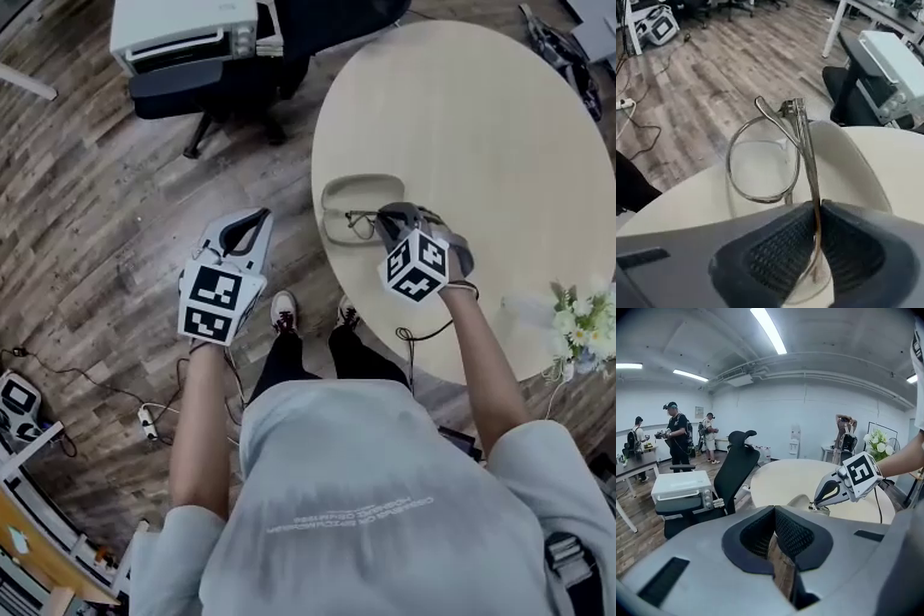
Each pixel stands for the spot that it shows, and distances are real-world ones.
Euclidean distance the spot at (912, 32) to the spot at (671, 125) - 186.9 cm
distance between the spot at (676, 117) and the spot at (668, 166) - 33.6 cm
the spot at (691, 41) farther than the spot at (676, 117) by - 40.1 cm
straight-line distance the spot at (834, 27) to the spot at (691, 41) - 150.1 cm
